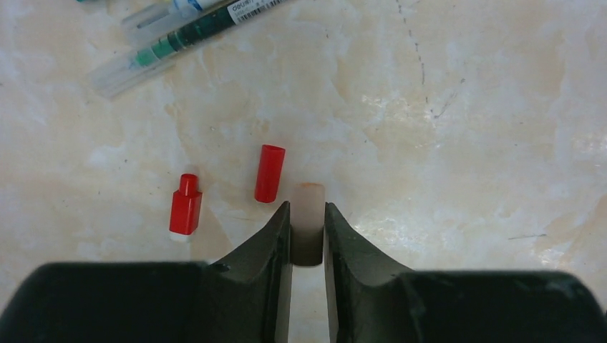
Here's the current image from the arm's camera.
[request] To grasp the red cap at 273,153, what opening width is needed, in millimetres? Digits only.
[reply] 12
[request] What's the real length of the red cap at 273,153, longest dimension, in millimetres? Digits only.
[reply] 32
